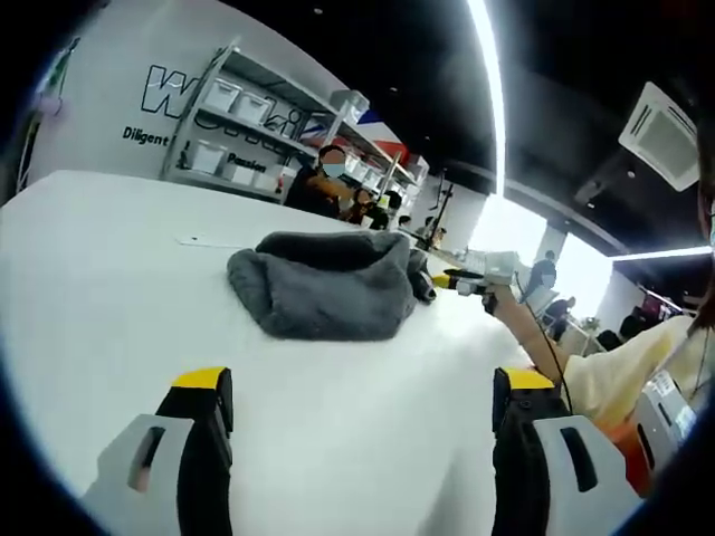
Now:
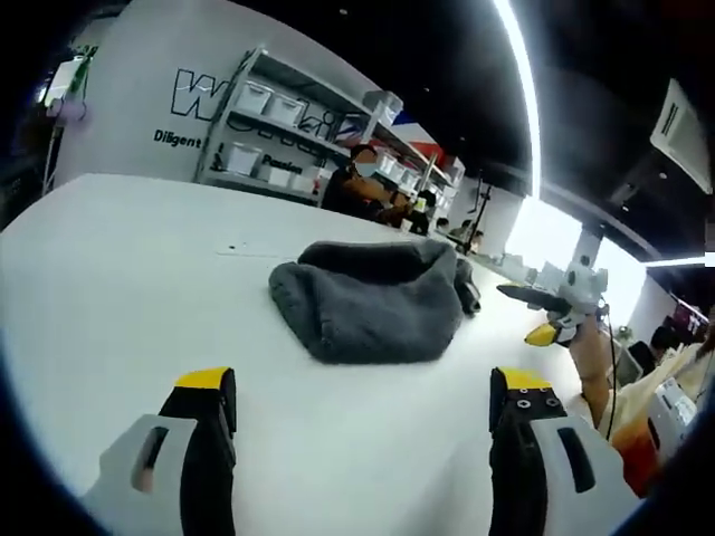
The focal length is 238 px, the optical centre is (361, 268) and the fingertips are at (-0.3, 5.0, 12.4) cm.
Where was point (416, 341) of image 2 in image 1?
[367, 322]
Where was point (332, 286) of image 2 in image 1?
[287, 272]
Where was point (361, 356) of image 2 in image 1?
[311, 334]
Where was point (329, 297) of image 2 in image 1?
[283, 281]
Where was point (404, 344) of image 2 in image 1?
[356, 324]
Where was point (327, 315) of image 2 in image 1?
[280, 296]
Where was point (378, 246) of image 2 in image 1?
[331, 235]
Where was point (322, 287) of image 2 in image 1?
[277, 273]
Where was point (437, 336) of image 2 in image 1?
[388, 318]
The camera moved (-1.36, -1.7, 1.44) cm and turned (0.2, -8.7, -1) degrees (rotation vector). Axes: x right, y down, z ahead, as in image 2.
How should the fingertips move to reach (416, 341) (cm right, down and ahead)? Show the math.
Match in image 1: (367, 322)
Lens distortion: too large to triangulate
Depth by eye ~ 23.6 cm
Right of the camera ~ 5.7 cm
Down from the camera ~ 7.7 cm
Offset = (right, down, depth) - fingertips = (5.7, 7.7, 23.6) - (-0.3, 5.0, 12.4) = (6.0, 2.7, 11.2) cm
Between the fingers? no
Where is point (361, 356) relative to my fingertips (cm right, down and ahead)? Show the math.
Match in image 1: (311, 334)
Lens distortion: too large to triangulate
Depth by eye ~ 20.1 cm
Right of the camera ~ 0.0 cm
Down from the camera ~ 7.9 cm
Offset = (right, down, depth) - fingertips = (0.0, 7.9, 20.1) - (-0.3, 5.0, 12.4) = (0.3, 2.9, 7.7) cm
Between the fingers? no
